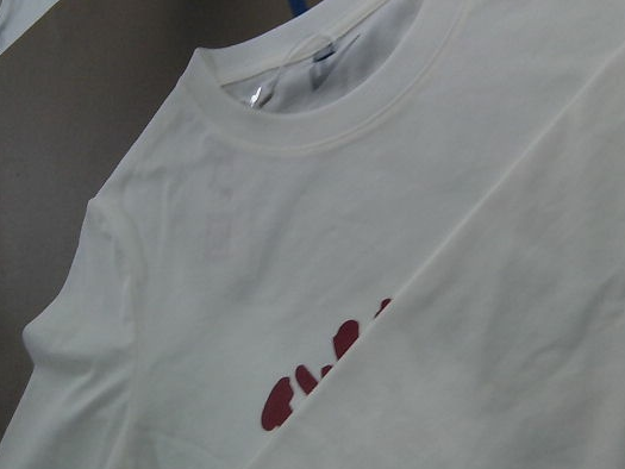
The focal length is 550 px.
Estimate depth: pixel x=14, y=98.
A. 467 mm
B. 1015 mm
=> A.
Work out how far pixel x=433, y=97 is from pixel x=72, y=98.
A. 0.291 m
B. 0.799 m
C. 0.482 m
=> A.
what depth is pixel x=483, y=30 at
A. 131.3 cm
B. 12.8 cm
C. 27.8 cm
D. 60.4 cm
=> C.
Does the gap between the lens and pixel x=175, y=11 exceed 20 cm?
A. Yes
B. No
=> A.
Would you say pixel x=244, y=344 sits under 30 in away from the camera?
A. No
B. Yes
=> B.
